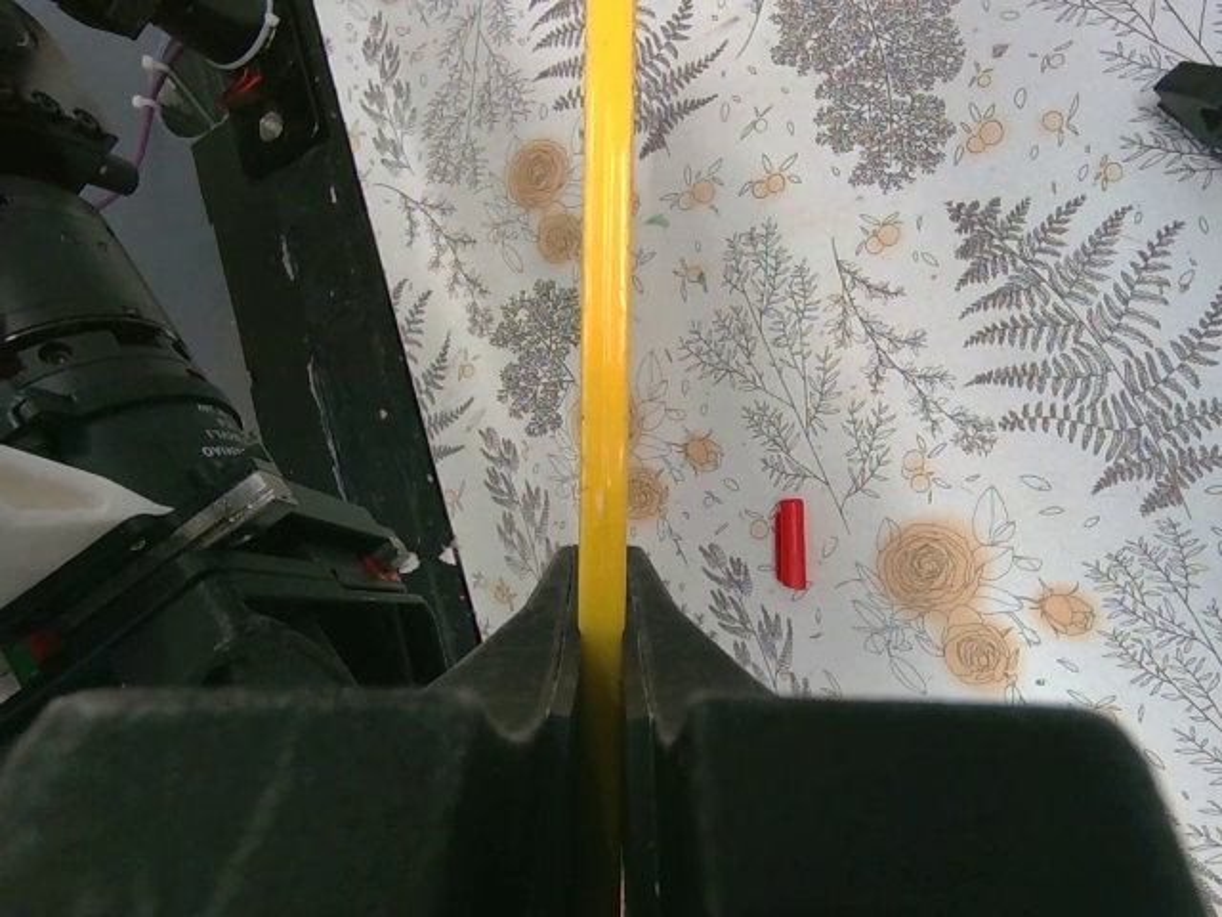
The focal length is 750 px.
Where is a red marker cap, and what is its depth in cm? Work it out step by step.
Location: (791, 516)
Opposite edges: (791, 499), (791, 587)
Apparent size = 587 - 499 = 88 px
Physical size ~ 4.1 cm
Distance from the camera = focal length * physical size / apparent size = 750 * 4.1 / 88 = 34.9 cm
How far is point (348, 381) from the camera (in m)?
0.463
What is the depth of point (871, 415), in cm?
34.5
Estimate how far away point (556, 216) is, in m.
0.411
